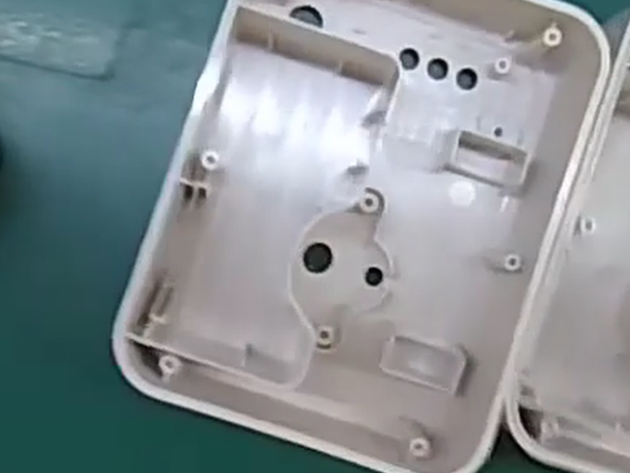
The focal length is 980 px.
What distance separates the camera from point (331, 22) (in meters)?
0.28

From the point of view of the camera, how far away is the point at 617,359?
0.946ft

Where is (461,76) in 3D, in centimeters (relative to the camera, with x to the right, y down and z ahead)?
(4.3, -4.7, 28.5)

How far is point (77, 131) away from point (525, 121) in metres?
0.13

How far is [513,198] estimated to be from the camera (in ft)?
0.94

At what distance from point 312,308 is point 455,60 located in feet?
0.27

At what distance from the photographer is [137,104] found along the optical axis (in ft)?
0.93

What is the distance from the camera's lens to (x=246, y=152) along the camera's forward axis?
28.9 cm

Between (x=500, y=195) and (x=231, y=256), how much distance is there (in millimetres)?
81

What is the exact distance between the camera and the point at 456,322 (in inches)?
11.17

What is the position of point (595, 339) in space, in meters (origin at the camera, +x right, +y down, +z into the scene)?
(0.082, 0.030, 0.291)

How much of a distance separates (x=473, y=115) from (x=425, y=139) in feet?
0.05

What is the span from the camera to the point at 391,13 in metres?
0.28

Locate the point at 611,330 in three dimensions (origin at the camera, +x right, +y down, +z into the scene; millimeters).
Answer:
(87, 27, 291)

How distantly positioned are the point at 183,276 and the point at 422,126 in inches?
3.22

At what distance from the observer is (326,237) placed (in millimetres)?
283

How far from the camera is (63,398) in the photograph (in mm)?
291
